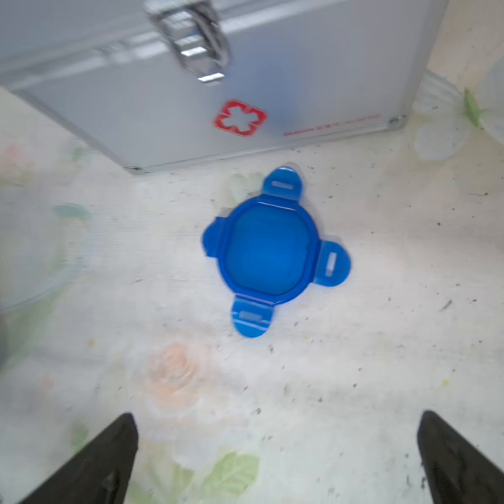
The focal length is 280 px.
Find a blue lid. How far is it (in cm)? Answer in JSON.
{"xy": [268, 253], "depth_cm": 23.7}
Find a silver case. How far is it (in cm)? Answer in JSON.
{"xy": [316, 65], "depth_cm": 16.9}
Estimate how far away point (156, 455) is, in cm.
24.1
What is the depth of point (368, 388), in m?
0.21
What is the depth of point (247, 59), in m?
0.16
